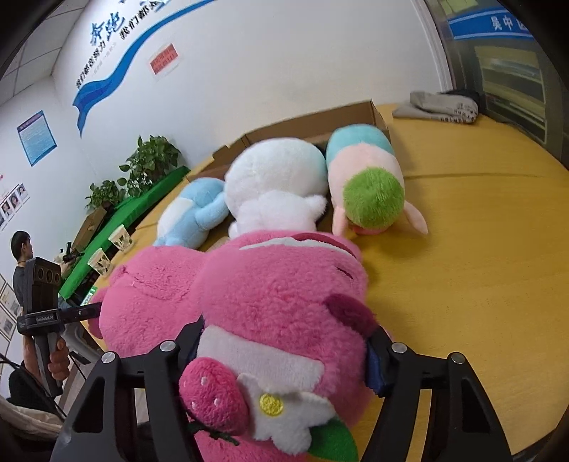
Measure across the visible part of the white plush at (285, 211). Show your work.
Real size ≈ 11.6 cm
Opposite edges: (236, 216), (325, 207)
Size in the image = √((325 - 236)² + (216 - 207)²) = 89 px
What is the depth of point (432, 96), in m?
0.510
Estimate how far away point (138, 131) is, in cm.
121.9
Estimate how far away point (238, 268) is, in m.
0.097
